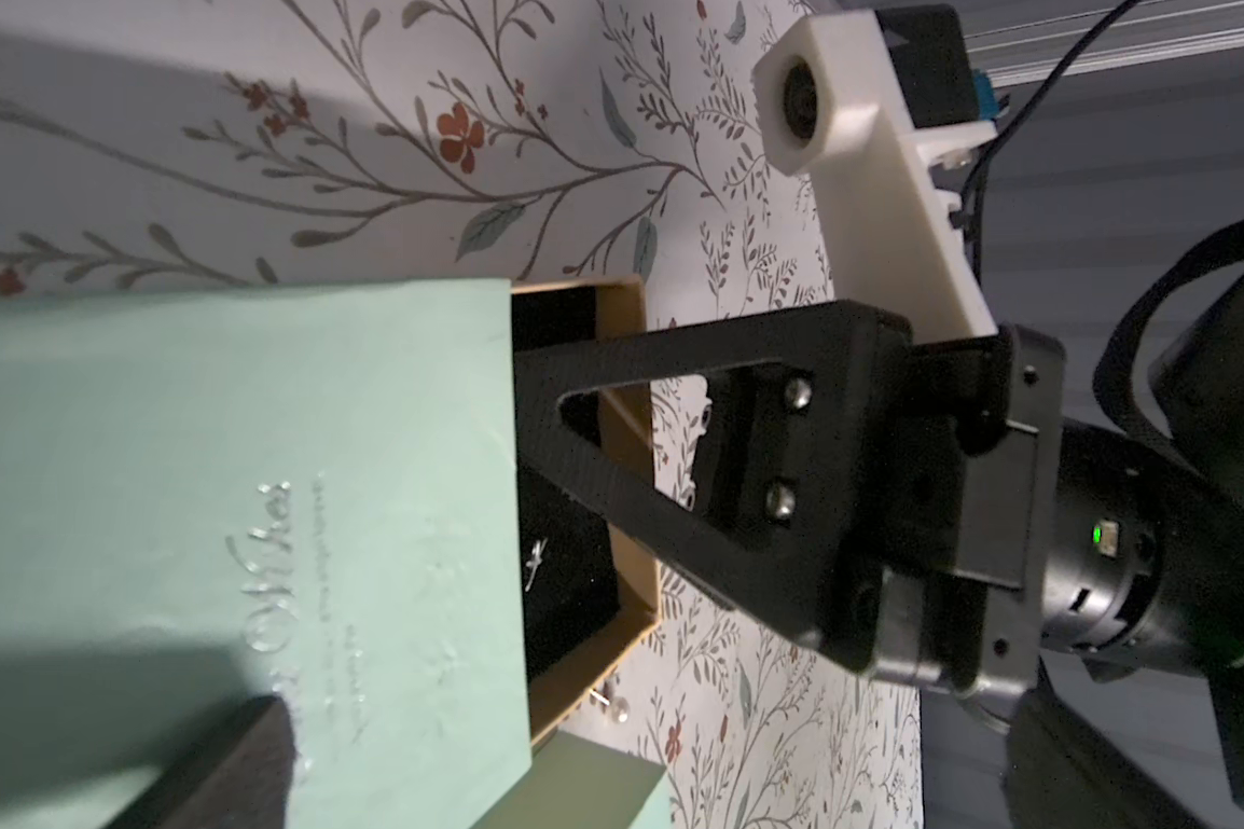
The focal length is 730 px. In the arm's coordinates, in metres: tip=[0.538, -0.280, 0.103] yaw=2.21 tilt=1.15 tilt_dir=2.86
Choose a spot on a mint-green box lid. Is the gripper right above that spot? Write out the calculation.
Mint-green box lid: pixel (72, 519)
Spot straight below the gripper: (405, 672)
Gap right in the image ≈ -0.049 m
Gap up in the image ≈ 0.029 m
Image right, in the arm's axes = (cos(yaw), sin(yaw)) = (cos(2.21), sin(2.21)) = (-0.597, 0.803)
Image up, in the arm's axes = (-sin(yaw), cos(yaw)) = (-0.803, -0.597)
Move = gap right × image right + gap up × image up = -0.049 × (-0.597, 0.803) + 0.029 × (-0.803, -0.597) = (0.006, -0.057) m
Goal = tip + move = (0.538, -0.280) + (0.006, -0.057) = (0.544, -0.337) m
Distance to move = √(0.006² + (-0.057)²) = 0.057 m
Lined up (within 0.02 m)? 0.057 ≥ 0.02, so no
